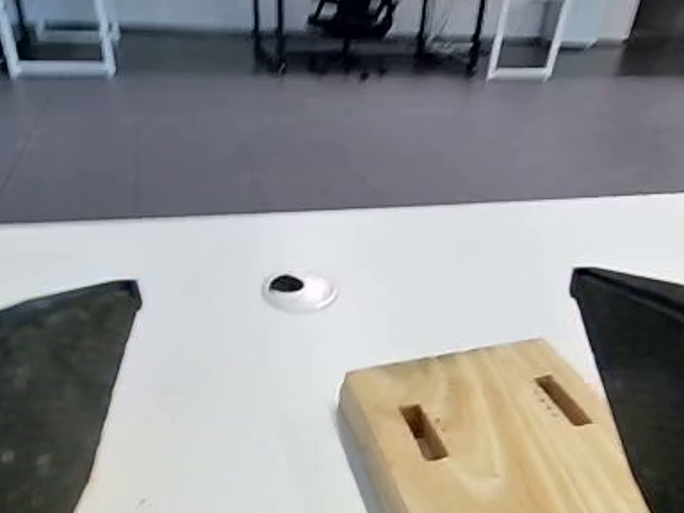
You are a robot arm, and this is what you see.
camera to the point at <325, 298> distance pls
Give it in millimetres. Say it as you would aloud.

Four hundred twenty-five millimetres

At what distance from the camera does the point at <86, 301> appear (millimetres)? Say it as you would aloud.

Eighty-one millimetres

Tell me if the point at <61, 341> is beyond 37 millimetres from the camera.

Yes

